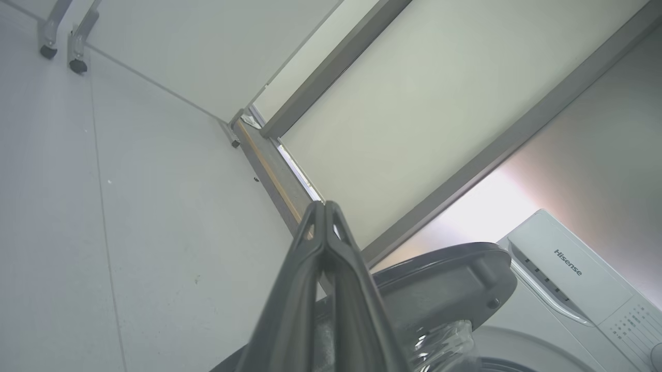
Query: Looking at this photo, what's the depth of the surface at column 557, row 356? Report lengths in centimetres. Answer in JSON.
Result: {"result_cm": 42}
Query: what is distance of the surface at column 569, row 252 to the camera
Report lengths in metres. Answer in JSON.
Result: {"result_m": 0.46}
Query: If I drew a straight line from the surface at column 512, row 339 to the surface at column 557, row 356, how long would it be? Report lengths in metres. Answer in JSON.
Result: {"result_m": 0.07}
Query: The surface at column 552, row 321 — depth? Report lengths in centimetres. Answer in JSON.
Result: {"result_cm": 43}
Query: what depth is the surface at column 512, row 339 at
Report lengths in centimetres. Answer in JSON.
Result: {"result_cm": 44}
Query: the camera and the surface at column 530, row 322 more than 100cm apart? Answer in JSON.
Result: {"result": false}
